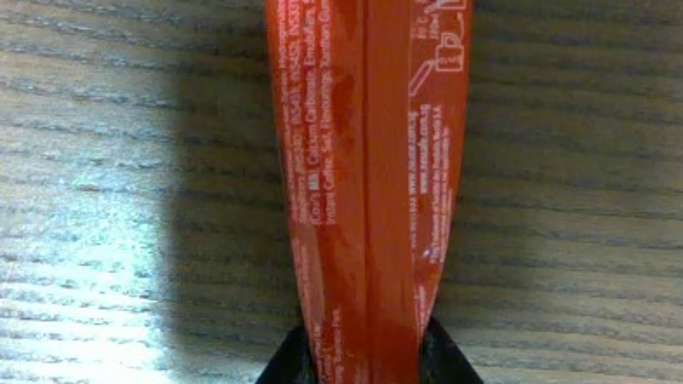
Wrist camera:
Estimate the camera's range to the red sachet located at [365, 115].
The estimated depth of the red sachet located at [365, 115] from the camera is 7.4 centimetres.
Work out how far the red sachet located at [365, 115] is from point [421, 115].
The 3D distance between the red sachet located at [365, 115] and point [421, 115] comes to 0.8 centimetres.
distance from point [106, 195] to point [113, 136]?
As the crow flies, point [106, 195] to point [113, 136] is 1.0 centimetres.
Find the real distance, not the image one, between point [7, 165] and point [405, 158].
Taking depth into account, point [7, 165] and point [405, 158] are 6.1 centimetres apart.
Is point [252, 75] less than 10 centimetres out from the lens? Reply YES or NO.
YES
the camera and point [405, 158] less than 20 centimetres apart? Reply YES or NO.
YES
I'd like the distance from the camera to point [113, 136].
Along the camera's viewing axis, point [113, 136] is 8.6 centimetres out.
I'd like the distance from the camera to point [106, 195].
Point [106, 195] appears at a camera distance of 8.9 centimetres.
